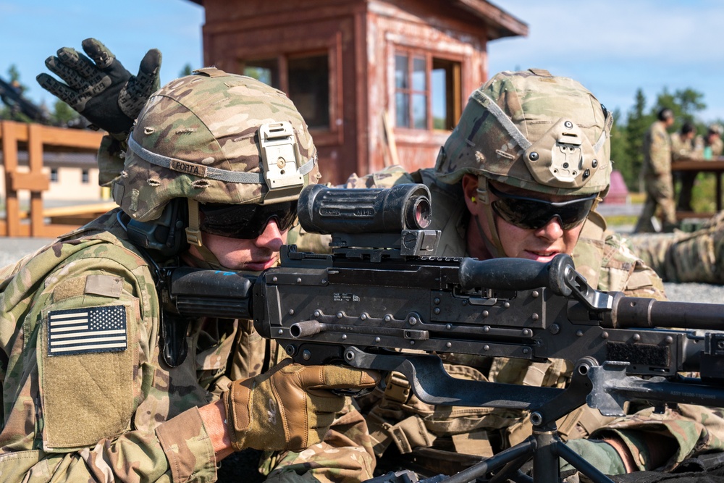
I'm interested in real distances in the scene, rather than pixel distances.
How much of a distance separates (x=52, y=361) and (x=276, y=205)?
113 cm

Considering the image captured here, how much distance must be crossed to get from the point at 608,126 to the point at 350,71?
10.7m

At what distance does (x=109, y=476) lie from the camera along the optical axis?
2.70 metres

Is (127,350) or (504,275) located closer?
(504,275)

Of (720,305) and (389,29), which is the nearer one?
(720,305)

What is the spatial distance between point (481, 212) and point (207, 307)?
1572 mm

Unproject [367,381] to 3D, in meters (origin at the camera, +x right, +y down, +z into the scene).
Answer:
(0.02, 0.50, 2.73)

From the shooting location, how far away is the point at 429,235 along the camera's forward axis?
8.55ft

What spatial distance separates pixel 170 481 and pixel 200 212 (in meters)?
1.13

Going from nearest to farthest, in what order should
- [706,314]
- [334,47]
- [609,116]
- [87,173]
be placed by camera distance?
[706,314], [609,116], [334,47], [87,173]

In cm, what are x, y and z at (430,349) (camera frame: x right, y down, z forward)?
(23, 36, 257)

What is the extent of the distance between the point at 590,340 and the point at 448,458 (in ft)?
5.22

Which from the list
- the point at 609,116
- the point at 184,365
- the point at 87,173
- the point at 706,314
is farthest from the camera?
the point at 87,173

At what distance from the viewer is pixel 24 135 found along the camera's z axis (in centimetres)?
1288

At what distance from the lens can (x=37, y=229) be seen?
12883mm

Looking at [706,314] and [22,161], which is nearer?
[706,314]

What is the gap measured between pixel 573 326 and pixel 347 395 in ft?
3.07

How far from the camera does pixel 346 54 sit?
14.3 metres

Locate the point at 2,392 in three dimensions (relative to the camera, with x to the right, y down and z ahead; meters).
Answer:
(-1.51, 0.64, 3.24)

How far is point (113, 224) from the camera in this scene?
11.4 ft

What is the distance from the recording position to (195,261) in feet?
11.4

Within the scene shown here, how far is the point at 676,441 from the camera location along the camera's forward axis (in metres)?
3.53

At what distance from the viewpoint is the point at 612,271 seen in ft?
13.1
